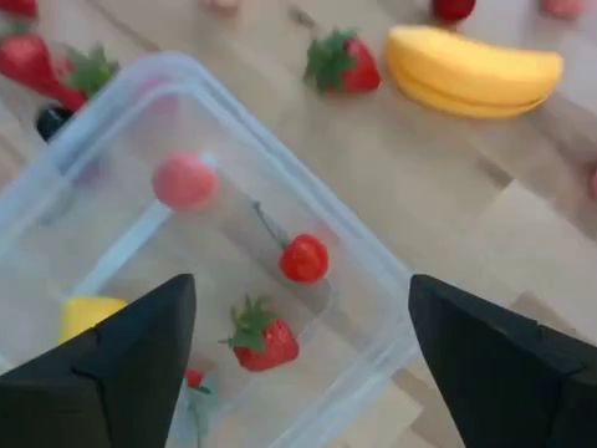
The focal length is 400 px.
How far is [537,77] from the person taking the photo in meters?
0.211

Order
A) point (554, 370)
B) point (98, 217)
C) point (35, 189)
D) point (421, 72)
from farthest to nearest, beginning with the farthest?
point (98, 217) → point (421, 72) → point (35, 189) → point (554, 370)

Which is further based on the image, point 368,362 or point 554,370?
point 368,362

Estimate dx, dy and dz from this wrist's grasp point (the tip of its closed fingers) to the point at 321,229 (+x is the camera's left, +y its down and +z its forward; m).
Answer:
(-0.009, -0.015, 0.124)

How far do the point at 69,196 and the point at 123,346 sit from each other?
20.6cm

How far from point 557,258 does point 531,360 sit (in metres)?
0.195

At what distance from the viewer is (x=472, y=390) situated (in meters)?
0.084

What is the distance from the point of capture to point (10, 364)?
0.230 meters

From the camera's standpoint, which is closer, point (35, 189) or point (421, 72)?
point (35, 189)

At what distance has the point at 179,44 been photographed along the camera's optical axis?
240 mm

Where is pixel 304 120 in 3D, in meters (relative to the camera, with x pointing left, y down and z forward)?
(-0.003, -0.060, 0.237)

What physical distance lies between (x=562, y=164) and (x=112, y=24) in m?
0.277

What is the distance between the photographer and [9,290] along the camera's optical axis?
0.232 metres

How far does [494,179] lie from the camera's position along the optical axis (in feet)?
0.769

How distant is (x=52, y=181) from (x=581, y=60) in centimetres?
28.6

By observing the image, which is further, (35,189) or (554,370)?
(35,189)

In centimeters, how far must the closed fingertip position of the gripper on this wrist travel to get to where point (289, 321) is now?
12.7

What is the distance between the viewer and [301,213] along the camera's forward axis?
234 mm

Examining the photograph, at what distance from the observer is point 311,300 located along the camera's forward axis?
23.1cm

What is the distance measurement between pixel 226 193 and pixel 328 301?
8.5 cm

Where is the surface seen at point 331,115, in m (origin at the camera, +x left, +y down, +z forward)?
(-0.019, -0.063, 0.237)

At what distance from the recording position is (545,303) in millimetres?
231

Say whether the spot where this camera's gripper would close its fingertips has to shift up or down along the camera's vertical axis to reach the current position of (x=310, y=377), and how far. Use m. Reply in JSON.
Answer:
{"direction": "down", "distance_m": 0.068}

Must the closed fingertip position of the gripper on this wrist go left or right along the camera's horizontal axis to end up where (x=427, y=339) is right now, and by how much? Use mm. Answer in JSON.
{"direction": "right", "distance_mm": 27}

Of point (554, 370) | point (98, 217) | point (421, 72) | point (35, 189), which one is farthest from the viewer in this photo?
point (98, 217)

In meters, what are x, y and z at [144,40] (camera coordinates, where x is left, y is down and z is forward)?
(0.093, -0.111, 0.240)

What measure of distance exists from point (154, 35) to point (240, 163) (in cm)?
9.6
